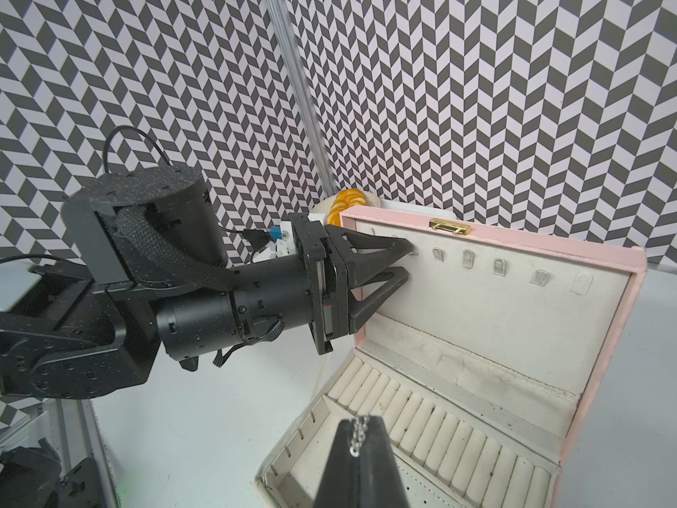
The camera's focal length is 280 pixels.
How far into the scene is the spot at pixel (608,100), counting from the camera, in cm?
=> 37.6 cm.
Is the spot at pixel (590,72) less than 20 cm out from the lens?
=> Nope.
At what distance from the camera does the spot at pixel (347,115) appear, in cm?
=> 69.6 cm.
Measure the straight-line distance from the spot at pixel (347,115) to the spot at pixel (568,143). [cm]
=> 44.5 cm.
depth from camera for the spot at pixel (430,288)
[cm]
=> 27.2 cm.
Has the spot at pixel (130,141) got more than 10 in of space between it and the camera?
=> Yep.
